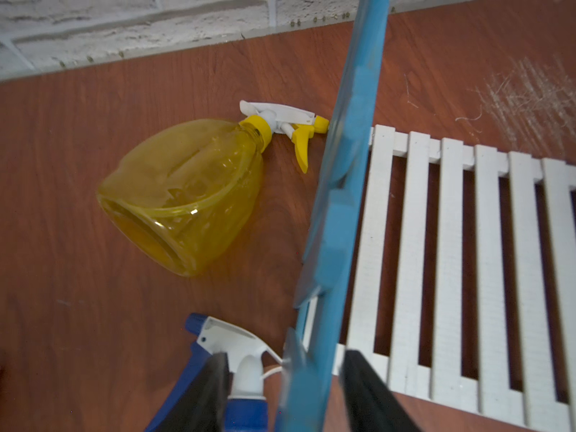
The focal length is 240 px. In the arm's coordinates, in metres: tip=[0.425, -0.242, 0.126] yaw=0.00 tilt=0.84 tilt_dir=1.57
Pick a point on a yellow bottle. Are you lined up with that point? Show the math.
Yellow bottle: pixel (187, 194)
Spot straight below the gripper: (288, 360)
Offset right in the image ≈ -0.065 m
Offset up in the image ≈ 0.086 m
Image right, in the arm's axes = (cos(yaw), sin(yaw)) = (cos(0.00), sin(0.00)) = (1.000, 0.000)
Image up, in the arm's axes = (-sin(yaw), cos(yaw)) = (0.000, 1.000)
Move = offset right × image right + offset up × image up = -0.065 × (1.000, 0.000) + 0.086 × (0.000, 1.000) = (-0.065, 0.086) m
New position = tip + move = (0.425, -0.242) + (-0.065, 0.086) = (0.360, -0.156) m
Length of the move = √((-0.065)² + 0.086²) = 0.108 m
Lined up (within 0.02 m)? 0.108 ≥ 0.02, so no
